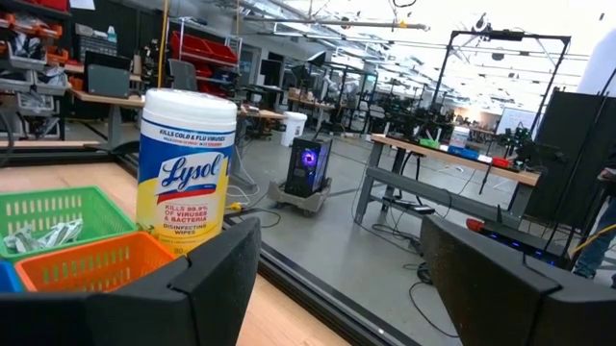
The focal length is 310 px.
Query: fingertips to the orange bin at (x=94, y=267) under 62 cm?
Result: yes
